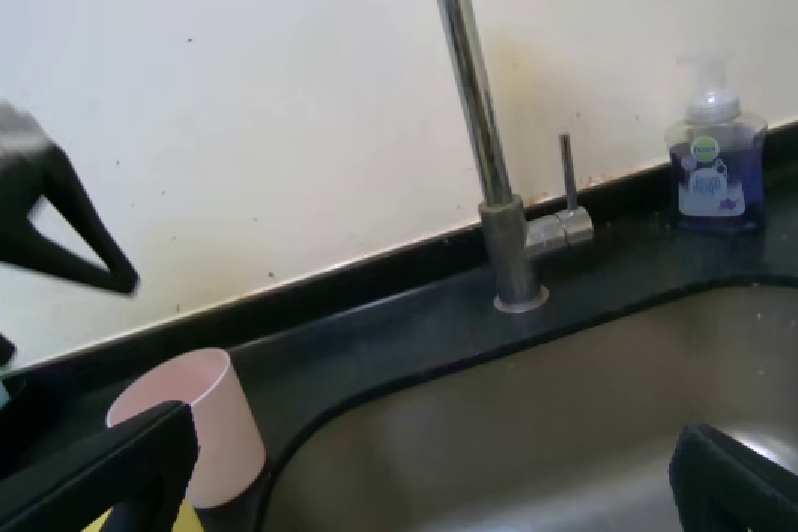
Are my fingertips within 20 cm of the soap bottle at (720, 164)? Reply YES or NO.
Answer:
NO
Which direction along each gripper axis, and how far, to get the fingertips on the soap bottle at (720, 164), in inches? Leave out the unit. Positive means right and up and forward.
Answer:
[+9.2, -1.7, +13.2]
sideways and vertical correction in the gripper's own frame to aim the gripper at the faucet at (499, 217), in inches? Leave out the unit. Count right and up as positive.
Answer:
[+1.8, -2.7]
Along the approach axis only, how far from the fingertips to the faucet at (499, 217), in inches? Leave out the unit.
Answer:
11.1
